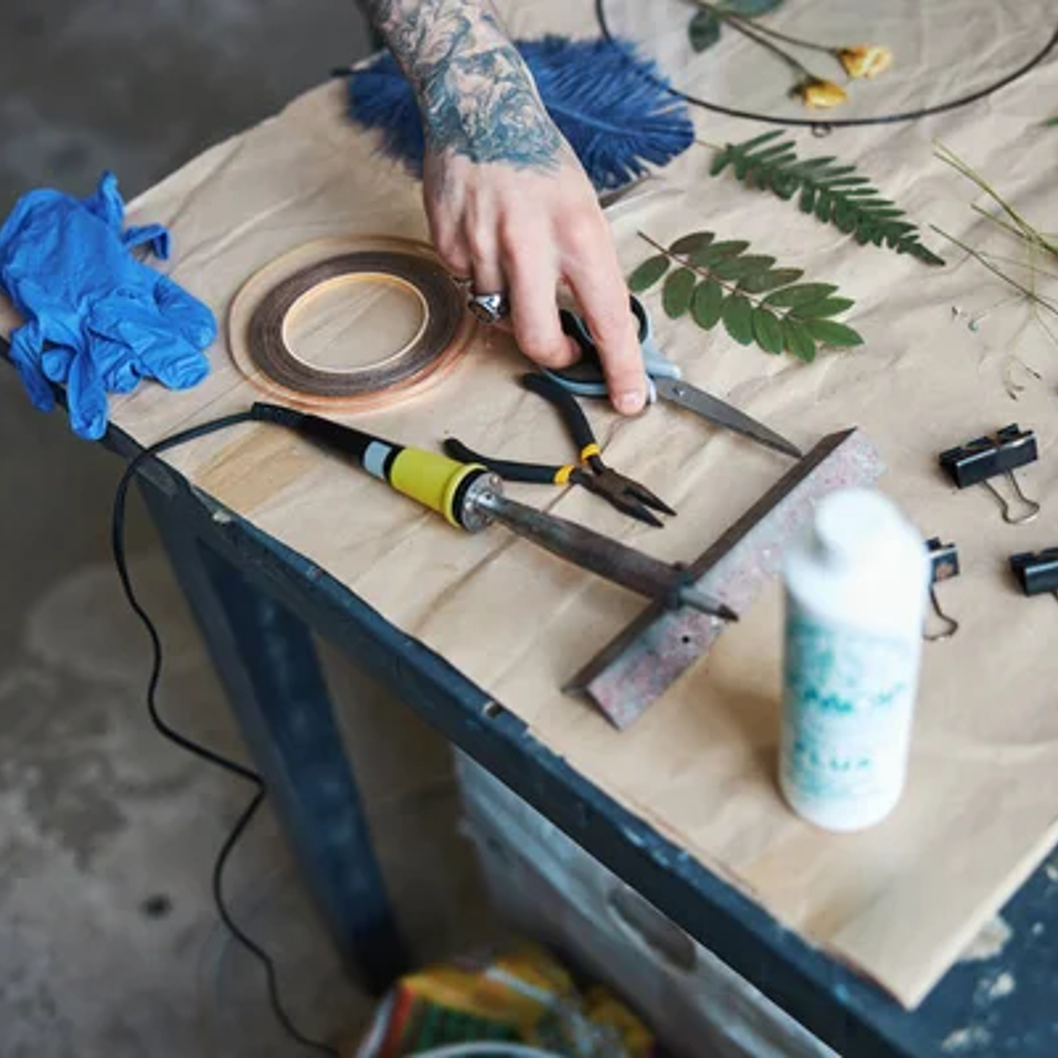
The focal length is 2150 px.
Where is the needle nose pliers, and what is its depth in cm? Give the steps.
Location: (572, 472)
Opposite edges: (453, 437), (673, 511)
Size in pixels = sqrt((673 - 453)^2 + (511 - 437)^2) = 232 px
Actual size: about 13.5 cm
Depth = focal length * actual size / size in pixels = 2150 * 13.5 / 232 = 125.1 cm
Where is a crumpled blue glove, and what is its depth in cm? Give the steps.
Location: (93, 305)
Opposite edges: (25, 197), (170, 387)
Size in pixels = sqrt((170 - 25)^2 + (387 - 197)^2) = 239 px
Actual size: about 15.4 cm
Depth = focal length * actual size / size in pixels = 2150 * 15.4 / 239 = 138.5 cm
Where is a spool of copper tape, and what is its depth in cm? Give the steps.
Location: (350, 324)
Opposite edges: (231, 337), (469, 313)
Size in pixels = sqrt((469 - 231)^2 + (337 - 313)^2) = 239 px
Actual size: about 15.4 cm
Depth = focal length * actual size / size in pixels = 2150 * 15.4 / 239 = 138.5 cm
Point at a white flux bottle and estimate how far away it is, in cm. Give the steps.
Location: (850, 659)
Opposite edges: (837, 829), (866, 490)
Size in pixels = sqrt((866 - 837)^2 + (829 - 490)^2) = 340 px
Actual size: about 16.0 cm
Depth = focal length * actual size / size in pixels = 2150 * 16.0 / 340 = 101.2 cm
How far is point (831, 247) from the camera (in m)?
1.399
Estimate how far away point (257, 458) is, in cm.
131.5
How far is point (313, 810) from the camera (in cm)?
172.3
